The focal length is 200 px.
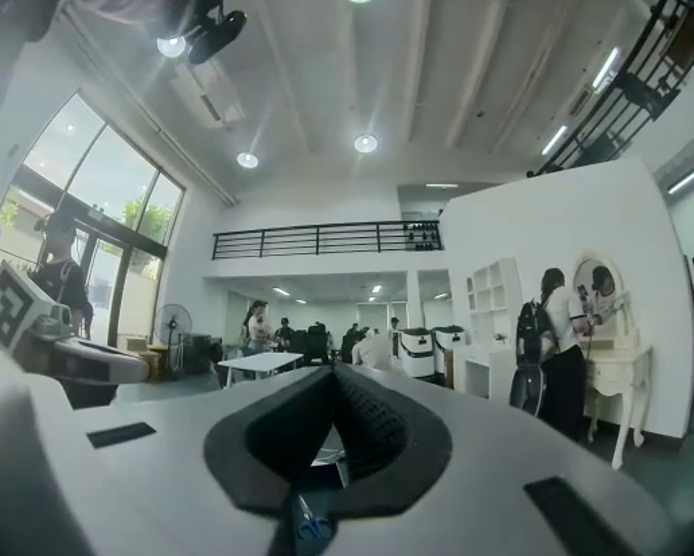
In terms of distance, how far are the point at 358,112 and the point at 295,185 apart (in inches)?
101.14

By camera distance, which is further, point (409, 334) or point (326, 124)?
point (326, 124)

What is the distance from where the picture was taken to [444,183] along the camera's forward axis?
5001mm

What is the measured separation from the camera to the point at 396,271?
434.8cm

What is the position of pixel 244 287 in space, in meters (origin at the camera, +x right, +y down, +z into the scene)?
(-3.067, 0.313, 5.634)

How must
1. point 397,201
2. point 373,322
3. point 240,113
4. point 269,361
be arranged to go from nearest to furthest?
point 269,361, point 240,113, point 397,201, point 373,322

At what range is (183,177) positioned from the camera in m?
3.659

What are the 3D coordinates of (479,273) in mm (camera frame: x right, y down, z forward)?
(1976, -36, 2746)

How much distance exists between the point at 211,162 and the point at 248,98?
2.058 m

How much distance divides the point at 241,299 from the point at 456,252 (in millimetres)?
6498

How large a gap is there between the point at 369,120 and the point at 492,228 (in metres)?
4.130

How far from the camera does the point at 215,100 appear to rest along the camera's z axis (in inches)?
95.27

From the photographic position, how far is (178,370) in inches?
124.06

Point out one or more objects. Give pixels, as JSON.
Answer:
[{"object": "blue scissors", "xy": [310, 525]}]

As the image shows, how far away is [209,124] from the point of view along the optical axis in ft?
10.134

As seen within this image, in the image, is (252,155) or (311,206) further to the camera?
(311,206)

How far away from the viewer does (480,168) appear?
489.0cm

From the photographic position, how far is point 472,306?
9.704 ft
